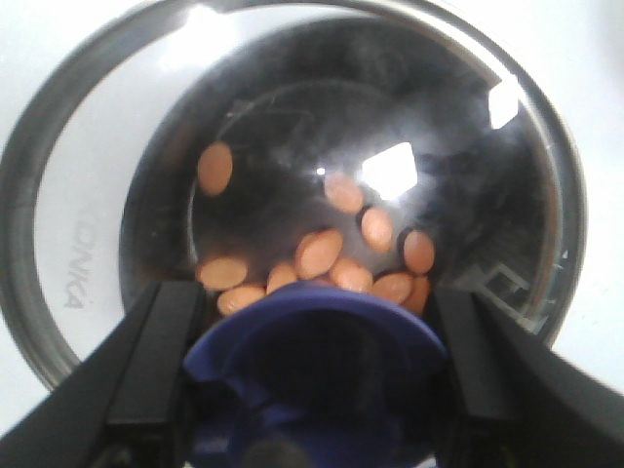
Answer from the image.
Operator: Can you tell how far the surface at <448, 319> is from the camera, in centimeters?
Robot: 10.3 centimeters
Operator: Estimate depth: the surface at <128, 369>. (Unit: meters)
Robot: 0.085 meters
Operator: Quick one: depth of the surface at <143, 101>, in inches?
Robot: 9.2 inches
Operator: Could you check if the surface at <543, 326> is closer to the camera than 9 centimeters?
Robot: no
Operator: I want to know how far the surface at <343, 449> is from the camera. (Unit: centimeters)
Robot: 9.7 centimeters
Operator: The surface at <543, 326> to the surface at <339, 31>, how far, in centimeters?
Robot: 15.5 centimeters
